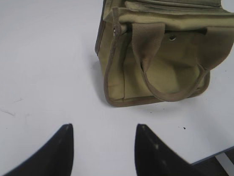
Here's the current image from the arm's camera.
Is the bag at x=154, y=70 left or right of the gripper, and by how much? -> 3.9 inches right
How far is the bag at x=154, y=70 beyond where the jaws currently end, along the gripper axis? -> around 10.9 inches
